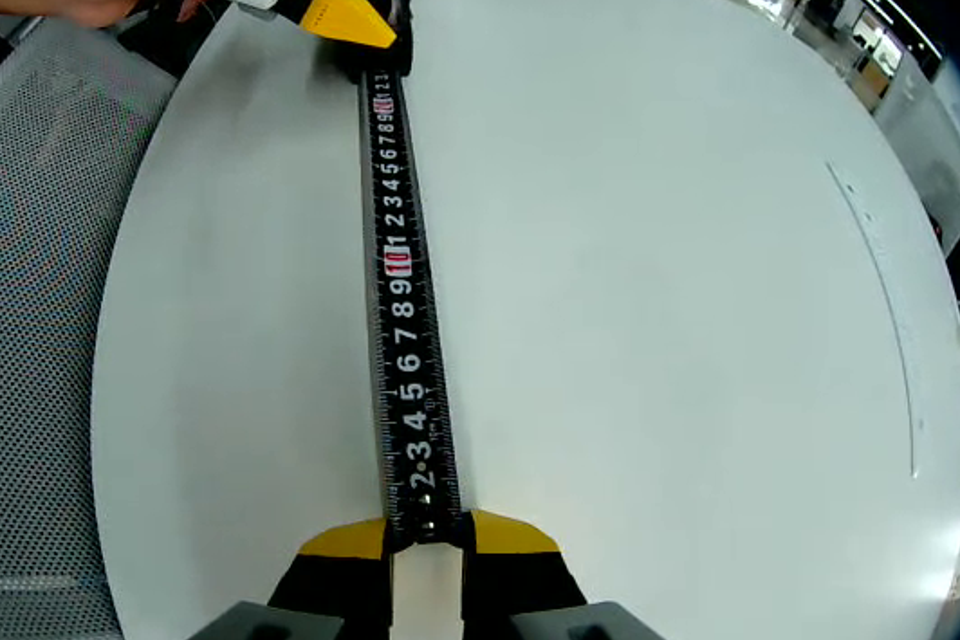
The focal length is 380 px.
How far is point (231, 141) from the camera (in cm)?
18.5
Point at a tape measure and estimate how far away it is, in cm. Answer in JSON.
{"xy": [412, 408], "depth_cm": 11.8}
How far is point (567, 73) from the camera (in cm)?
18.5
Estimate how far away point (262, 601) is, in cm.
11.5
